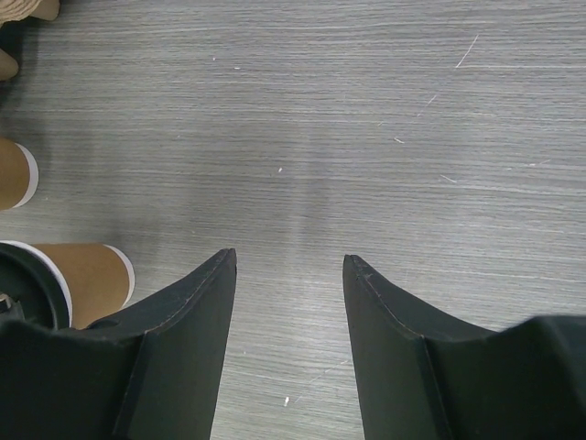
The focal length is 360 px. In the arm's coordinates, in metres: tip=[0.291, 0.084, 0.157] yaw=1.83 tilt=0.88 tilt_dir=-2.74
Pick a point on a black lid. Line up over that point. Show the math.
Black lid: pixel (27, 280)
Spot straight below the gripper: (320, 240)
Gap right in the image ≈ -0.159 m
Gap up in the image ≈ -0.019 m
Image right, in the arm's axes = (cos(yaw), sin(yaw)) = (cos(1.83), sin(1.83)) = (-0.256, 0.967)
Image up, in the arm's axes = (-sin(yaw), cos(yaw)) = (-0.967, -0.256)
Move = gap right * image right + gap up * image up = -0.159 * (-0.256, 0.967) + (-0.019) * (-0.967, -0.256) = (0.059, -0.149) m
Goal = tip + move = (0.291, 0.084) + (0.059, -0.149) = (0.350, -0.065) m
Length of the move = sqrt(0.059^2 + (-0.149)^2) = 0.160 m
Already lined up (within 0.02 m)? 0.160 >= 0.02, so no
